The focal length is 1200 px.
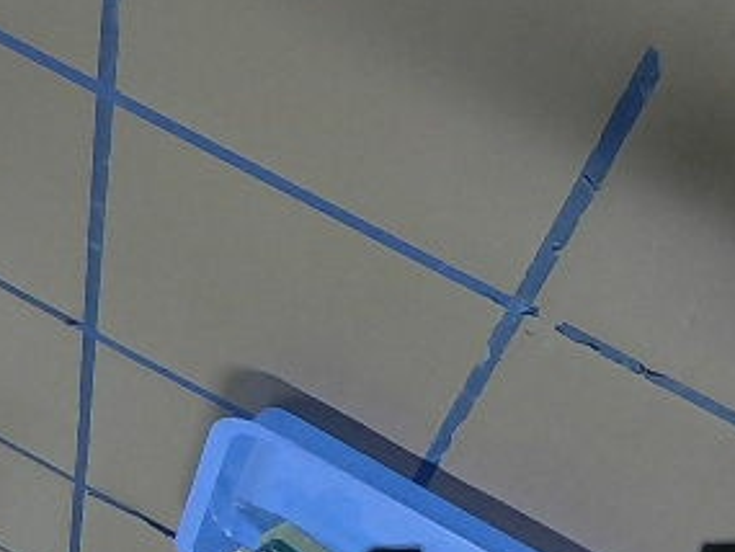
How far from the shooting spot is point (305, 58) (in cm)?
54.4

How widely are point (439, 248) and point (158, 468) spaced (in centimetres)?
41.4

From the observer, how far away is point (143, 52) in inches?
23.31

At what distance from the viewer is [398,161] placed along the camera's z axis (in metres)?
0.567

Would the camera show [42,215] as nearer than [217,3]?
No

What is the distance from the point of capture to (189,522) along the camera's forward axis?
35.44 inches

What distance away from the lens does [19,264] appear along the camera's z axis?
79.8 cm

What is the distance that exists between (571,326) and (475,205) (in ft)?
0.277

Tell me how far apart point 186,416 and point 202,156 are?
271 mm

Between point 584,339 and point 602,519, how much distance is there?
0.161 meters

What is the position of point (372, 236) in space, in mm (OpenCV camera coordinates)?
(3, -21, 617)

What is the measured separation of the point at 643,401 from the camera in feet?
2.016

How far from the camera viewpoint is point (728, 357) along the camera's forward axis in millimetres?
563

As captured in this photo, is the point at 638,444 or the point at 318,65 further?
the point at 638,444

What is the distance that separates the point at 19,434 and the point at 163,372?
24.1cm

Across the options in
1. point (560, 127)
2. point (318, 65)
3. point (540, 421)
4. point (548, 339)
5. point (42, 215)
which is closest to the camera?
point (560, 127)

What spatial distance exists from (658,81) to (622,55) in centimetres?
1.8

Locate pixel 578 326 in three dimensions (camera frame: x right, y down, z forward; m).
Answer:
(0.105, 0.025, 0.595)

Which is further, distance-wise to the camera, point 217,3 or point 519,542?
point 519,542

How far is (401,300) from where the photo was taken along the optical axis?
0.644 metres

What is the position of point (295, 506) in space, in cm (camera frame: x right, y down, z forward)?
(-5.0, 16.2, 87.2)

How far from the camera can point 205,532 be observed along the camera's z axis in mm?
912

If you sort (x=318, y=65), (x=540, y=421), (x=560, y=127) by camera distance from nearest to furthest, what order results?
(x=560, y=127) → (x=318, y=65) → (x=540, y=421)
